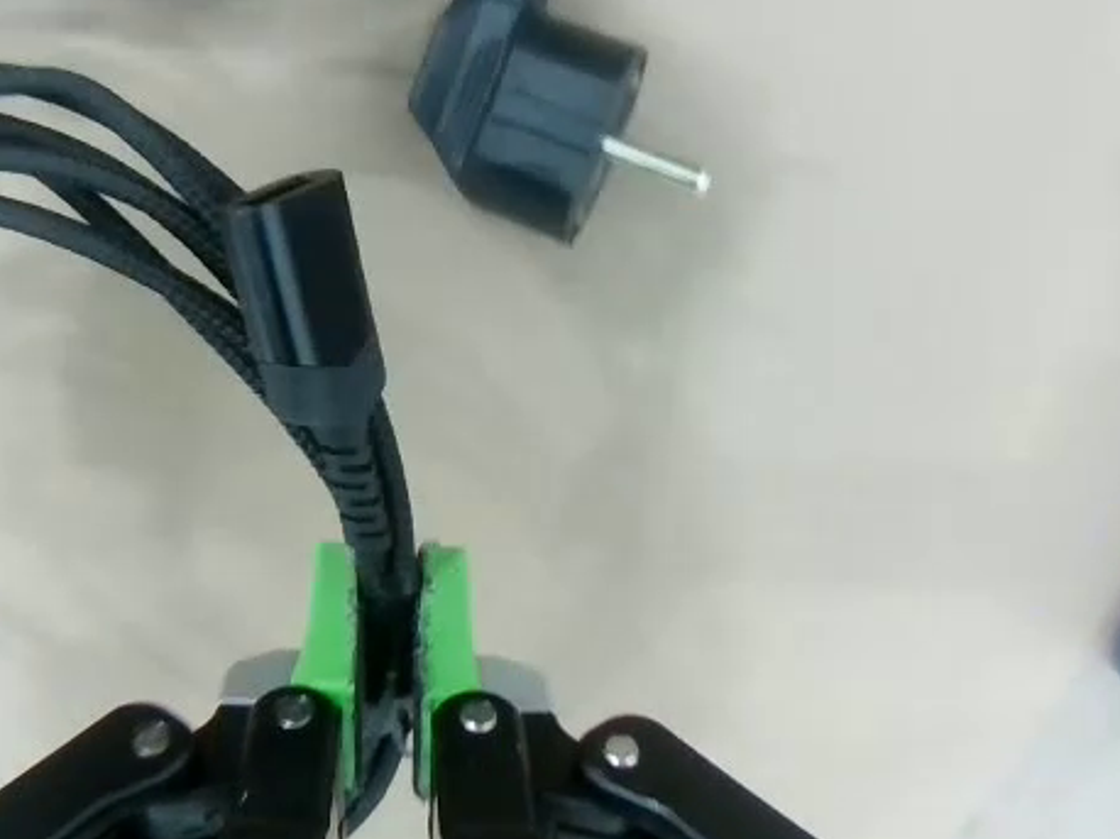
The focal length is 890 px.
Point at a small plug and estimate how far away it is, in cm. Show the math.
Location: (522, 96)
Edge pixels: (418, 124), (600, 35)
Size in pixels = sqrt((600 - 418)^2 + (124 - 35)^2) = 203 px
True size: about 3.4 cm
Distance from the camera = focal length * true size / size in pixels = 890 * 3.4 / 203 = 14.9 cm
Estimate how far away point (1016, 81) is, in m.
0.168
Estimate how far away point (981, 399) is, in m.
0.198
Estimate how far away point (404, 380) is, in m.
0.188
